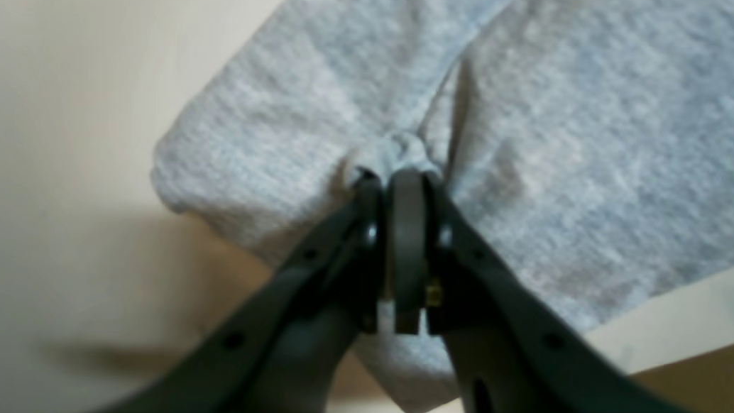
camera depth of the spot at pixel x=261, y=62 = 5.0 inches
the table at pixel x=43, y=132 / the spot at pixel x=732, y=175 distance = 9.5 inches
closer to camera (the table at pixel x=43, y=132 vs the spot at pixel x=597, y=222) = The spot at pixel x=597, y=222
